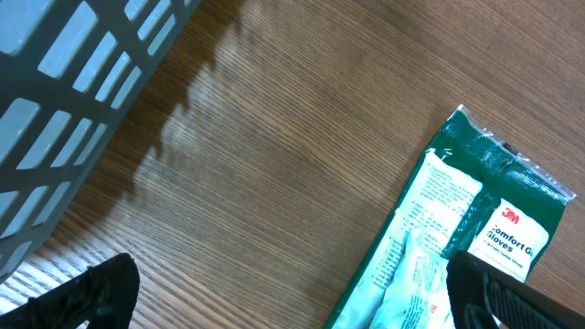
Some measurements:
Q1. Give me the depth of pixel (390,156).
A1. It's about 243 mm away.

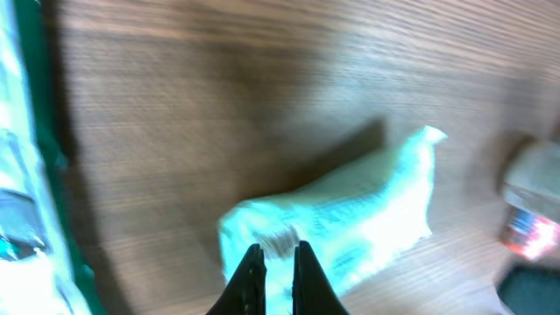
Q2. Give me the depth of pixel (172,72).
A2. It's about 102 mm away.

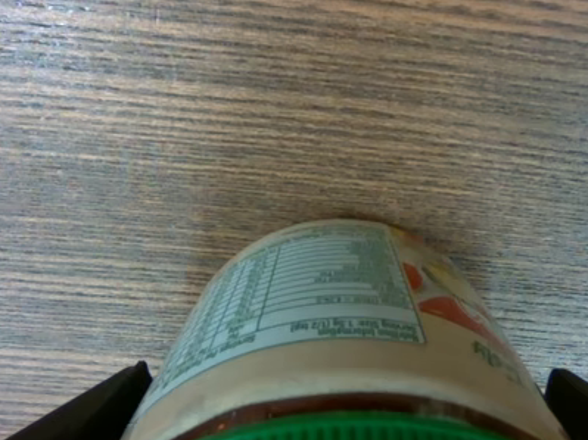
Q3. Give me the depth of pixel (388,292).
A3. It's about 72 mm away.

